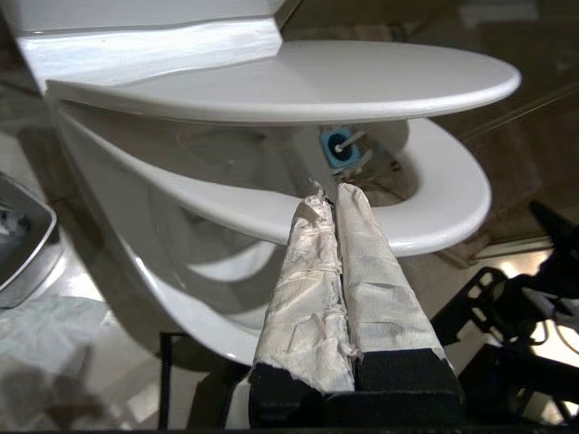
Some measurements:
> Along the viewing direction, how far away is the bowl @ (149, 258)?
The bowl @ (149, 258) sits about 51.5 centimetres away.
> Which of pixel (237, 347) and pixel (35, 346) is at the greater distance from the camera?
pixel (35, 346)
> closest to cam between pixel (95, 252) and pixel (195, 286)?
That would be pixel (195, 286).
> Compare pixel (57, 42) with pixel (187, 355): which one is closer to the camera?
That's pixel (57, 42).
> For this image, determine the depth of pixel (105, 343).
Roughly 84.5 centimetres from the viewpoint.
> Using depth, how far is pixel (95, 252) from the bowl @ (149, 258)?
Somewhere around 46.2 centimetres.
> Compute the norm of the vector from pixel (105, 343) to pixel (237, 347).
The distance is about 46.1 centimetres.
